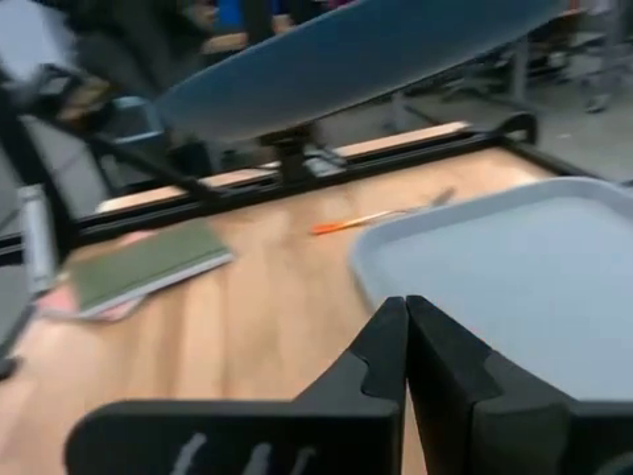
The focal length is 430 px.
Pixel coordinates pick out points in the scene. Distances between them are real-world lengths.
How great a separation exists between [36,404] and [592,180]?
639 millimetres

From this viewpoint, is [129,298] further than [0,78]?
No

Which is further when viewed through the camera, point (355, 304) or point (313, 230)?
point (313, 230)

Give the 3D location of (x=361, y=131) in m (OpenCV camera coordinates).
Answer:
(0.367, -0.837, 3.351)

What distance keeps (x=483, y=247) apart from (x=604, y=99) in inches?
133.56

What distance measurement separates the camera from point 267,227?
0.605m

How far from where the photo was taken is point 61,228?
0.628m

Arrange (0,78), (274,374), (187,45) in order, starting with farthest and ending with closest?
1. (0,78)
2. (274,374)
3. (187,45)

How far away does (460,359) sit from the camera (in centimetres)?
6.8

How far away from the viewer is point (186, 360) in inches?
15.85

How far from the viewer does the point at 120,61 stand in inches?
10.69

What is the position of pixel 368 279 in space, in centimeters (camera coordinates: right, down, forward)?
(5.4, 4.2, 43.0)

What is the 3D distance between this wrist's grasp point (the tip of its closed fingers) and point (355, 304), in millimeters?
321

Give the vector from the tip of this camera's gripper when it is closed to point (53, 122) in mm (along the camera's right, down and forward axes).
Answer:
(-203, -99, 206)

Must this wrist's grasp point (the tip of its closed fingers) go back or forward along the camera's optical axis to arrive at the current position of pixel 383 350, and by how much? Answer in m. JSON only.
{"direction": "back", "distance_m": 0.035}

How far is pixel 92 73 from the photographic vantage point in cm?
28.6

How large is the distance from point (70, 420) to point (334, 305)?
242 mm

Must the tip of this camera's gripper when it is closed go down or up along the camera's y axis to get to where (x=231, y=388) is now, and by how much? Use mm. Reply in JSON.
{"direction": "down", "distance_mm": 106}

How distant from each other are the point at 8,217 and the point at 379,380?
3.489 metres

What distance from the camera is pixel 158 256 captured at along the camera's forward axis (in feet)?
1.823

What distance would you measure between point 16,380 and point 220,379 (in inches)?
8.09

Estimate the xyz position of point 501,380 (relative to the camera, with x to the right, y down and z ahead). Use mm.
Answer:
(28, 21, 61)

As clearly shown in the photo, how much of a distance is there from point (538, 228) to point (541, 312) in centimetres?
14.6

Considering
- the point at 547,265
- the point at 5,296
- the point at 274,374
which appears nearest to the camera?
the point at 274,374

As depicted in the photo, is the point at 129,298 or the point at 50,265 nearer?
the point at 129,298

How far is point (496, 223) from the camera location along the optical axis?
49.8 cm

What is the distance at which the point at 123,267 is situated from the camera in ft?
1.789
